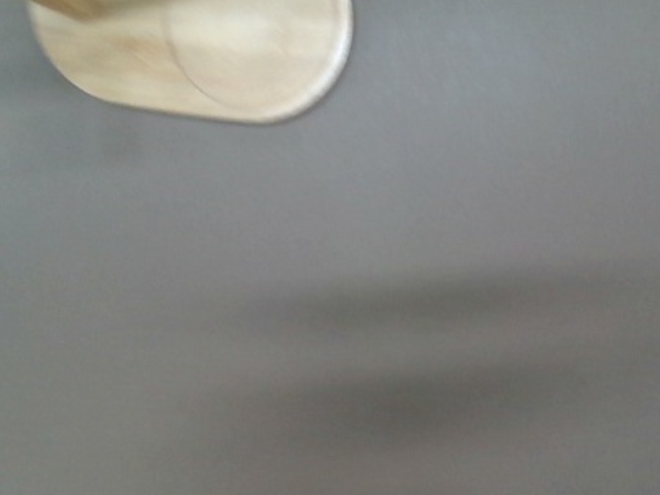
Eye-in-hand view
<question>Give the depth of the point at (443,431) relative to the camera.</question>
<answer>0.474 m.</answer>
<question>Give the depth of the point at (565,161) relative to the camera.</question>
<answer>0.437 m.</answer>
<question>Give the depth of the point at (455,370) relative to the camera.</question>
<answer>0.466 m.</answer>
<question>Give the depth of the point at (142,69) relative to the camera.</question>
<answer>0.463 m.</answer>
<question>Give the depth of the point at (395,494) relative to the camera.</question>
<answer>0.485 m.</answer>
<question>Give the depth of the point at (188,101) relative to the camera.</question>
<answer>0.461 m.</answer>
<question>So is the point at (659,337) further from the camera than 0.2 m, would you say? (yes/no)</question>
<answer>Yes.</answer>
